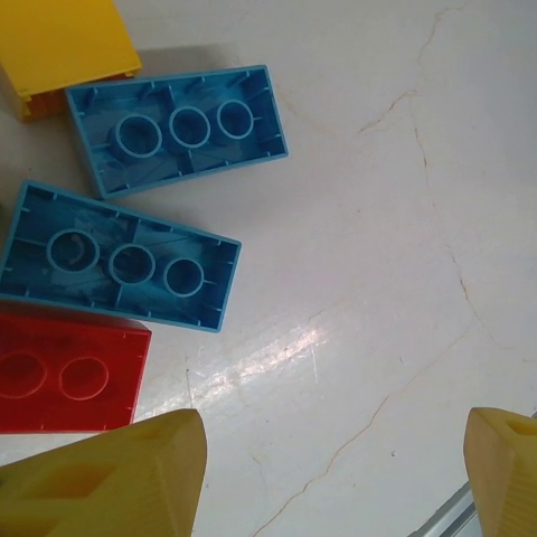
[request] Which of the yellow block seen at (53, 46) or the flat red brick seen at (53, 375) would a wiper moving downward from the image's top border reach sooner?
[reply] The yellow block
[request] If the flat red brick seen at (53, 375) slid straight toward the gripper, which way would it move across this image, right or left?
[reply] Right
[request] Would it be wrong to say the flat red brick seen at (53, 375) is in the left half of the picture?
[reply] No
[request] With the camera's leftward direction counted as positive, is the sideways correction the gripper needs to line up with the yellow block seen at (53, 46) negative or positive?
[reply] Positive
